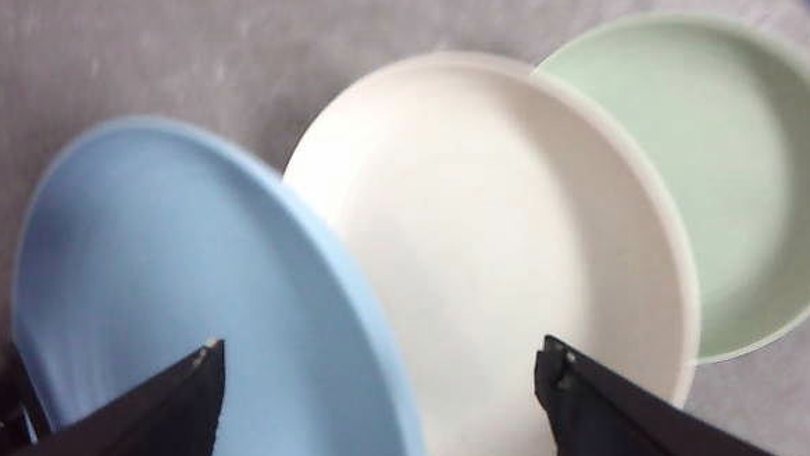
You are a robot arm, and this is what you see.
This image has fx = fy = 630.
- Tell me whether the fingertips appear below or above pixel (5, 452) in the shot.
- above
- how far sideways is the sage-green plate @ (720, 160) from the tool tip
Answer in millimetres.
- right: 193 millimetres
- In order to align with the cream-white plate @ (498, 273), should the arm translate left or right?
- right
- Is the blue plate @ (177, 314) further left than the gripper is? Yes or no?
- yes
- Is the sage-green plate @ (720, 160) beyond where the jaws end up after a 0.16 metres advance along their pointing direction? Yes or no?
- yes
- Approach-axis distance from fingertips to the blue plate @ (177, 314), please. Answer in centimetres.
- 8.7 centimetres
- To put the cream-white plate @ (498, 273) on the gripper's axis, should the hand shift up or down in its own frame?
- down
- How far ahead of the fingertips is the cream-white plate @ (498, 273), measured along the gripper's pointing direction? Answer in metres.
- 0.145 metres
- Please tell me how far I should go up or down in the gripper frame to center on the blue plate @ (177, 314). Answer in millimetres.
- down: 36 millimetres
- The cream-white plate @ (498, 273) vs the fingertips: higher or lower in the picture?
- higher
